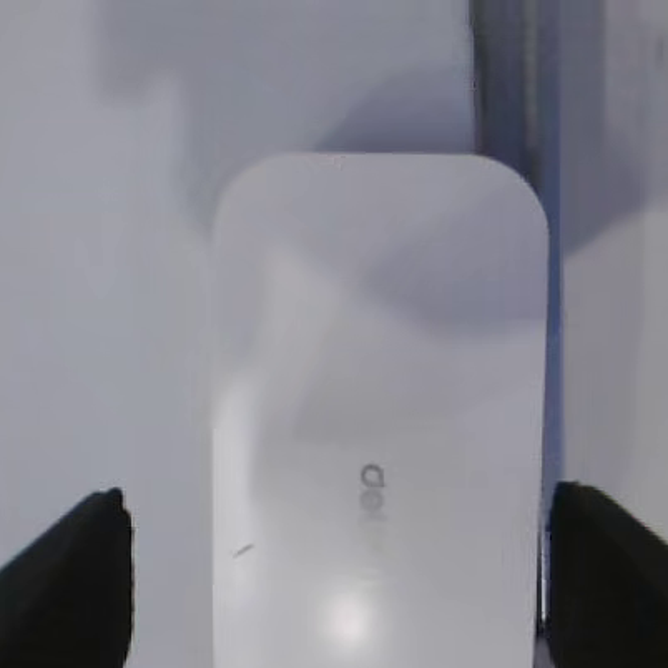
> How far should the hand move laterally to line up with the eraser @ (381,467), in metres?
right by 0.009
> What's the camera's distance to the eraser @ (381,467), in metres?
0.149
